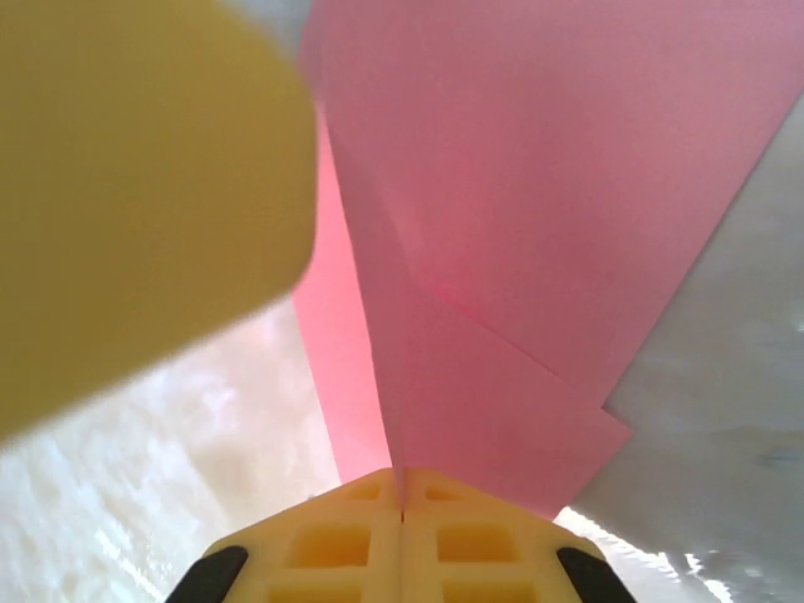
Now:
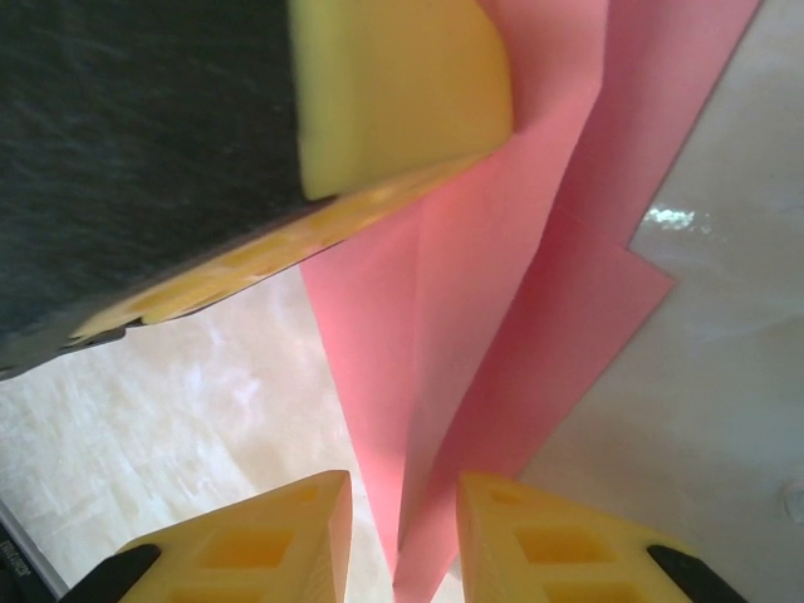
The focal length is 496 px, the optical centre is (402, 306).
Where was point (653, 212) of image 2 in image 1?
moved
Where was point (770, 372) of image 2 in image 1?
[720, 463]
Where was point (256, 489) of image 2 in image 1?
[212, 491]
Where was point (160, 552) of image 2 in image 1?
on the gripper
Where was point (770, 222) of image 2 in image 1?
[742, 348]
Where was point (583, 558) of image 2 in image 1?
on the gripper
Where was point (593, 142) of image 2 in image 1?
moved
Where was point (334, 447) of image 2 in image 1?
[309, 465]
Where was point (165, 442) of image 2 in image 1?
[107, 431]
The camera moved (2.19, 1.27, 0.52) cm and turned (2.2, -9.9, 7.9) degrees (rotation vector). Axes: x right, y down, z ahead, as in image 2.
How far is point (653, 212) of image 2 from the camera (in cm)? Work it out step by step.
Match in image 1: it moved, so can't triangulate
Depth ≈ 7.6 cm
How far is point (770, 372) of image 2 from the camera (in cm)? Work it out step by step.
Match in image 1: (720, 463)
Lens distortion: small
With the camera's turn undone = (720, 463) rotated by (-2.2, 9.9, -7.9) degrees = (887, 450)
Parallax in x = 887 − 770 = 117 px
Pixels from centre = 887 − 402 = 485 px
Depth = (focal length × move right − pixels from centre × move ahead) / parallax = (496 × 2.19 − 485 × 0.52) / 117 = (1086.24 − 252.2) / 117 = 834.04 / 117 = 7.1 cm
